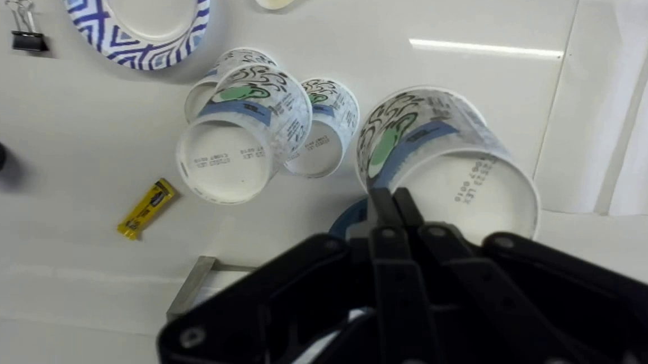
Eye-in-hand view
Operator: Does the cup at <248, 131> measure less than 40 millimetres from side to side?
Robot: no
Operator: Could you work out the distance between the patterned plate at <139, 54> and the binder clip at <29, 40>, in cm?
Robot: 13.4 centimetres
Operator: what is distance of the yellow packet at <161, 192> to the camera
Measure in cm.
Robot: 53.2 centimetres
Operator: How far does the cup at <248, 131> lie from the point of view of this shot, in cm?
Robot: 24.3 centimetres
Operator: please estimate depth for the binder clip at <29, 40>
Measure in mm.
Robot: 460 millimetres
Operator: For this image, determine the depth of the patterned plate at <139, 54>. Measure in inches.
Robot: 17.3 inches
